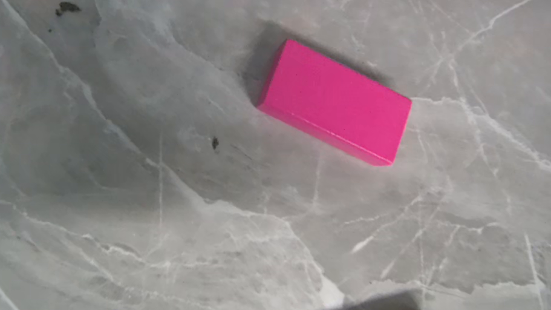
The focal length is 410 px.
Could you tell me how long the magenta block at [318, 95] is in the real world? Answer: From one end to the other, the magenta block at [318, 95] is roughly 6.1 cm.
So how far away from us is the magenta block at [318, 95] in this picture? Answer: The z-distance from the camera to the magenta block at [318, 95] is 16.8 cm.
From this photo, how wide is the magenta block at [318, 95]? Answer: The width across the magenta block at [318, 95] works out to 3.0 cm.
